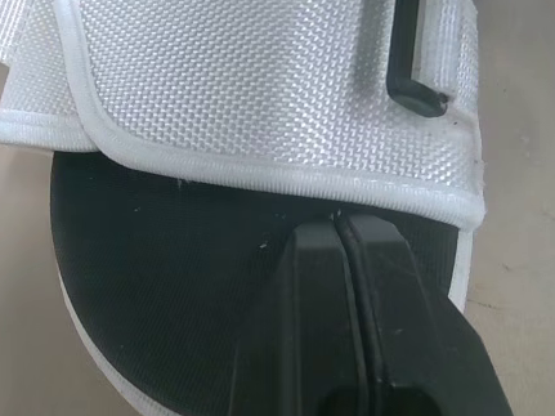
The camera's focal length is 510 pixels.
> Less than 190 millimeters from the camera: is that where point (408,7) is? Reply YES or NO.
YES
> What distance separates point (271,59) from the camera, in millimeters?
~101 millimeters
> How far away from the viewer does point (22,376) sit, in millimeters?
~137 millimeters
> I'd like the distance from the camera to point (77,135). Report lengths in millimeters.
~116 millimeters
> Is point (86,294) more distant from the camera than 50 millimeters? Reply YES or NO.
YES
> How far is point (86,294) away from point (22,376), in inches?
~2.0 inches
